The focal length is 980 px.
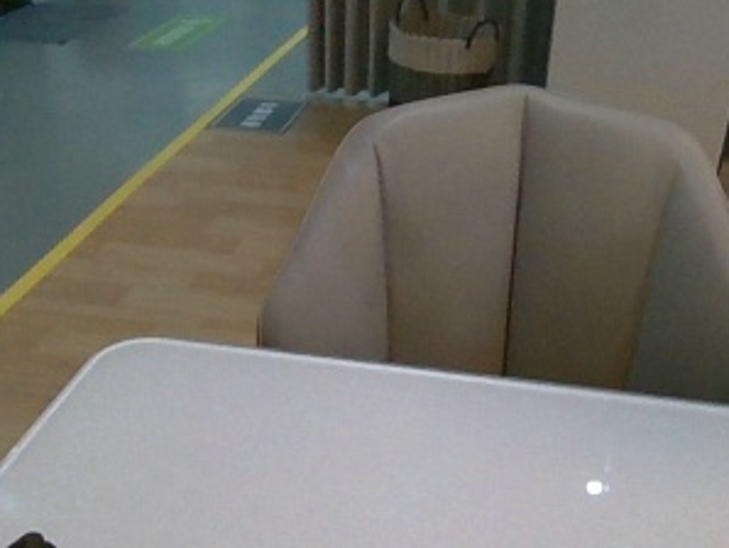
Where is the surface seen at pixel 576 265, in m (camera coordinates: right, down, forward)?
(0.185, -0.006, 0.857)

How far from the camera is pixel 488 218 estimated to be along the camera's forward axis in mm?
863

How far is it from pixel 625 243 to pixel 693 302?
76 millimetres

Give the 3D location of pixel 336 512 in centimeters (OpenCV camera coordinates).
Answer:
(-1.9, 16.4, 65.8)

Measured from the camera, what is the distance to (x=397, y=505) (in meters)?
0.666

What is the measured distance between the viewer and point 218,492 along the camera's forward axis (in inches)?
26.60

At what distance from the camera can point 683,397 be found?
845mm

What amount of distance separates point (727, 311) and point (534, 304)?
0.163 m

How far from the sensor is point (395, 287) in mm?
884

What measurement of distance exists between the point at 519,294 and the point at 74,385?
393mm

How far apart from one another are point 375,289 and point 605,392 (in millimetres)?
220

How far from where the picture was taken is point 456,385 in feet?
2.737

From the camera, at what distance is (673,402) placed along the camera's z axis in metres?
0.812

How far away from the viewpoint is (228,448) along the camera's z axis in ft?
2.384

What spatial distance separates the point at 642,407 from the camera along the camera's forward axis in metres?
0.804

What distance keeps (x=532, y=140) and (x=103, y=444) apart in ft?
1.436

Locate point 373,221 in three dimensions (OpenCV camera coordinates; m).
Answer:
(0.008, -0.045, 0.867)
